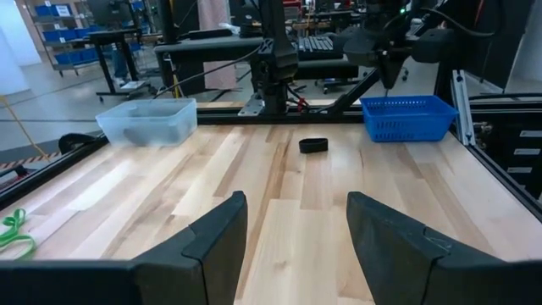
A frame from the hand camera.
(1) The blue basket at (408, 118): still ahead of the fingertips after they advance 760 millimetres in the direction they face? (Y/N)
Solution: N
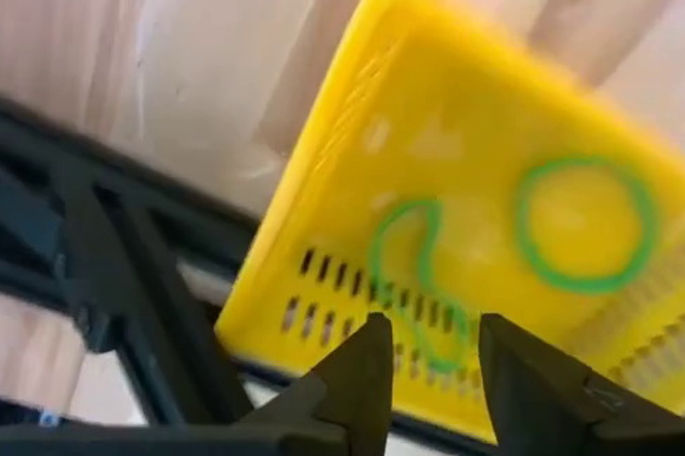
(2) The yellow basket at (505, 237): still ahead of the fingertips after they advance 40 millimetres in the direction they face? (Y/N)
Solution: Y
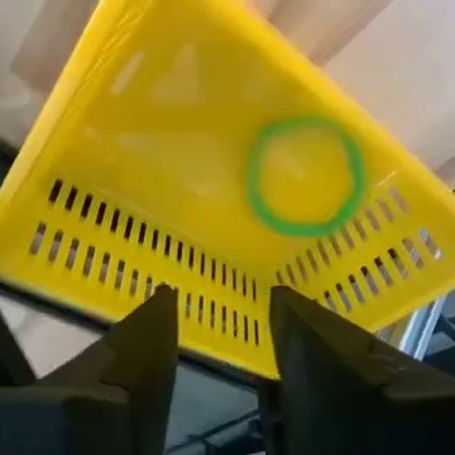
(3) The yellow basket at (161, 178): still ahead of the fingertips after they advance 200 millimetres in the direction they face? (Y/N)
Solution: N
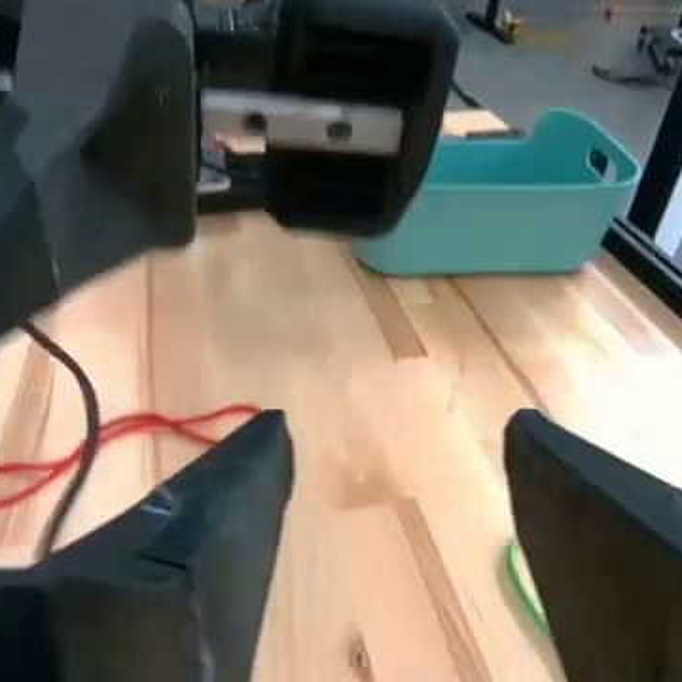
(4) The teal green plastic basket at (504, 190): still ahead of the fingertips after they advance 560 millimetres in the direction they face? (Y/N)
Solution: N
